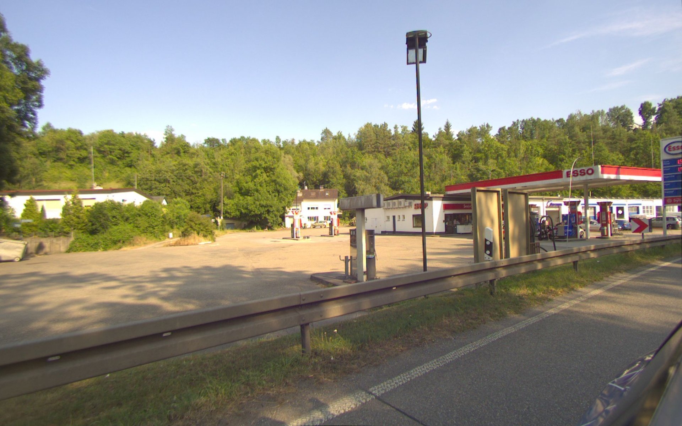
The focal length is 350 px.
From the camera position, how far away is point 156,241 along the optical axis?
42.5 metres

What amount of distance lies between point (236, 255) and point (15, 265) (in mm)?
11479

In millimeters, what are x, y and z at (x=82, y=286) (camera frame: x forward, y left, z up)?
(11029, 7925, -2335)

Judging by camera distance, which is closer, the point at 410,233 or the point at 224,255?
the point at 224,255

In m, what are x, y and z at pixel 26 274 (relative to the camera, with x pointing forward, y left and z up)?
(14.19, 12.48, -2.54)

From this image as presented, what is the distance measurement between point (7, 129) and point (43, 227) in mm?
20517

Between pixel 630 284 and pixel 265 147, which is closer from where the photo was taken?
pixel 630 284

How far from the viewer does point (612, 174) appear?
25626 millimetres

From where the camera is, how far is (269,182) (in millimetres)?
71098

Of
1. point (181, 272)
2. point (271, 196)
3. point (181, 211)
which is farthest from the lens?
point (271, 196)

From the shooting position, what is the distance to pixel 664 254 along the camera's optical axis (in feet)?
38.9

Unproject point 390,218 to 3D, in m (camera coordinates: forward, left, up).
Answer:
(45.08, -6.90, -1.17)

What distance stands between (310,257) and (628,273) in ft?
41.9

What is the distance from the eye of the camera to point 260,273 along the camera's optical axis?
13263 millimetres

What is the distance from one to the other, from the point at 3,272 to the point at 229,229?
5330 centimetres

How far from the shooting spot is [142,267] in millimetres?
15500

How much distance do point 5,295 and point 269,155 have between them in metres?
61.4

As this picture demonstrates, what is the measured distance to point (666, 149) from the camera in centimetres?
2419

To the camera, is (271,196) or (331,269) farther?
(271,196)

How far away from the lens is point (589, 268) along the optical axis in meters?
8.62

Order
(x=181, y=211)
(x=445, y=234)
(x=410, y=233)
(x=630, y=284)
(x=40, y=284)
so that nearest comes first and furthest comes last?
(x=630, y=284)
(x=40, y=284)
(x=445, y=234)
(x=410, y=233)
(x=181, y=211)

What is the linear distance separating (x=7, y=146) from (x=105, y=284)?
14115mm

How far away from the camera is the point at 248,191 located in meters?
70.1
